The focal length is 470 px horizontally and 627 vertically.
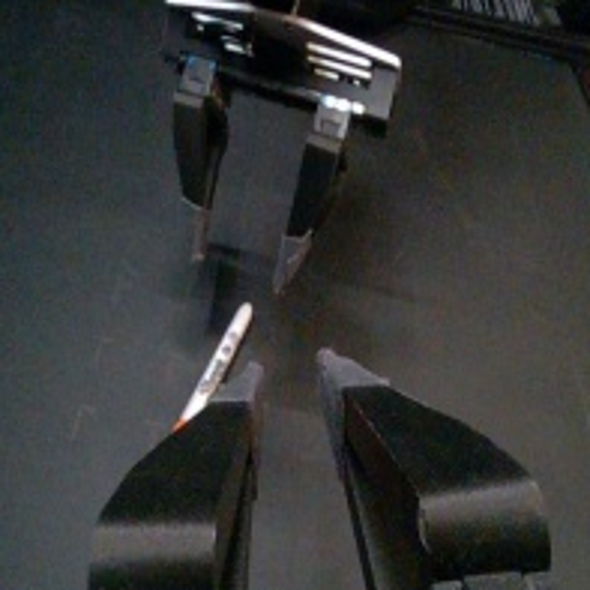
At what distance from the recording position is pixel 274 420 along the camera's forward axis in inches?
12.16

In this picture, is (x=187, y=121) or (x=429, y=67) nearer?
(x=187, y=121)

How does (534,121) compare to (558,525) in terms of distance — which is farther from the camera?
(534,121)

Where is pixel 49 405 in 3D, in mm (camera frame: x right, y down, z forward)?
(-156, 53, 290)

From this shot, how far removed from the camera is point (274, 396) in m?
0.317

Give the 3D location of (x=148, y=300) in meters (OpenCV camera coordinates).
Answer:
(-0.107, 0.003, 0.338)

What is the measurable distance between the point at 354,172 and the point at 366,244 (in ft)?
0.226

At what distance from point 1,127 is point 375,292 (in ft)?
1.132

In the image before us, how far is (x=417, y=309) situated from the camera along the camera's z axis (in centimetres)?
37.0

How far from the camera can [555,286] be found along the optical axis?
1.337 feet

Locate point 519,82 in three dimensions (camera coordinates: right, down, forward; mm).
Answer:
(271, -192, 573)

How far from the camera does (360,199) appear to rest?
1.391 ft

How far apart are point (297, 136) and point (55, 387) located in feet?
0.906

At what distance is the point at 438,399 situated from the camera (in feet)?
1.094

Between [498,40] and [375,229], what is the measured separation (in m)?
0.356

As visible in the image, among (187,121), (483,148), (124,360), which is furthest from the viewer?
(483,148)

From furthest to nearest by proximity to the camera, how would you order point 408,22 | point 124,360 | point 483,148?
1. point 408,22
2. point 483,148
3. point 124,360

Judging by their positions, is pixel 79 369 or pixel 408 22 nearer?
pixel 79 369

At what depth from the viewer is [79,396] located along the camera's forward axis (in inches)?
11.65

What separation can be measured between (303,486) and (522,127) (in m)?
0.409

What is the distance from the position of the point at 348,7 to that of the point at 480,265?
31.0 centimetres

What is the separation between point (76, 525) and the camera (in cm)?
25.9

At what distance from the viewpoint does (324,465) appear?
0.979 feet
